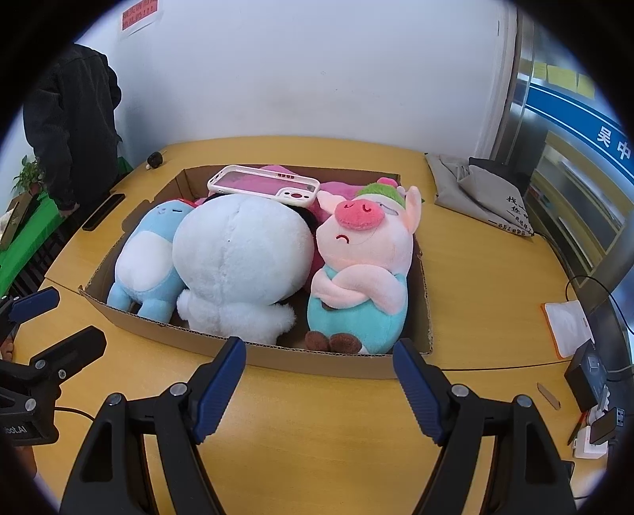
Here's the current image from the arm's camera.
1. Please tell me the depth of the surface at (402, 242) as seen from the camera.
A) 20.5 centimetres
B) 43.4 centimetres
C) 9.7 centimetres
A
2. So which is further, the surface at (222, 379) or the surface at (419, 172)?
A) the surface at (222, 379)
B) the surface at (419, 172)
B
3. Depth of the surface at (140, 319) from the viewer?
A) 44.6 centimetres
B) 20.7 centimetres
B
